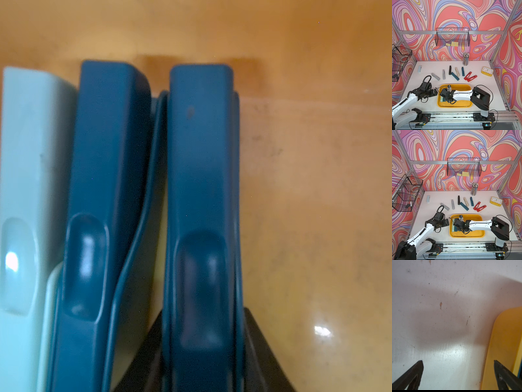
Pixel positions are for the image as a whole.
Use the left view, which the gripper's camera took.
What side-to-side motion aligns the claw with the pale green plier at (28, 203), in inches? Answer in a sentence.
Taken left-right from the claw, the pale green plier at (28, 203) is located 2.8 inches left.

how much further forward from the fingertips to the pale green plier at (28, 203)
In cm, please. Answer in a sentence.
The forward offset of the pale green plier at (28, 203) from the gripper's fingertips along the tool axis is 0.8 centimetres.

